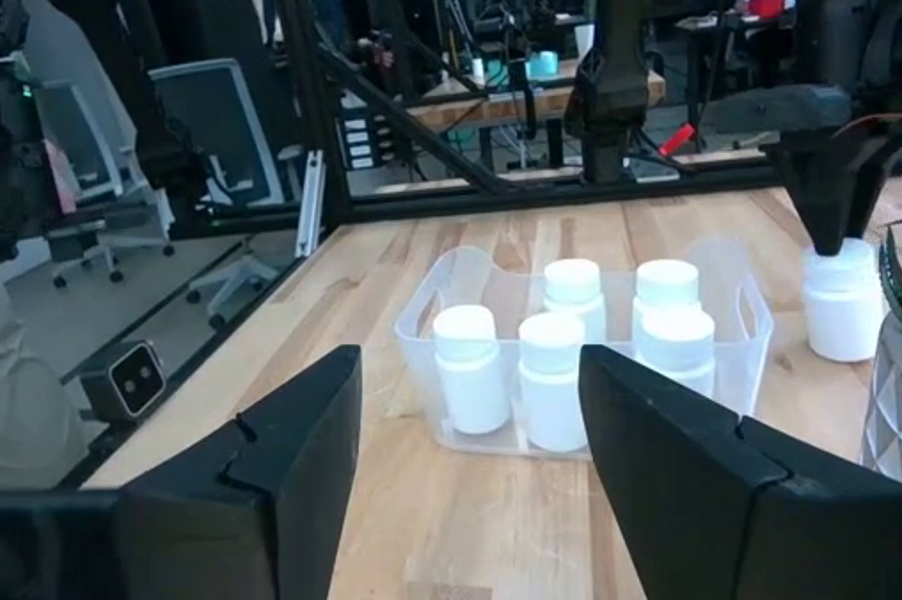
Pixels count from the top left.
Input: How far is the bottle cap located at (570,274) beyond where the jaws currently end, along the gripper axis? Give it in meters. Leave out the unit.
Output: 0.195
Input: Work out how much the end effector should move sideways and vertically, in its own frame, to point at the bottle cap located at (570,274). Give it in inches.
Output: 2.5 to the right, 1.9 down
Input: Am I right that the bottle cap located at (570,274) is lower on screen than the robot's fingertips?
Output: no
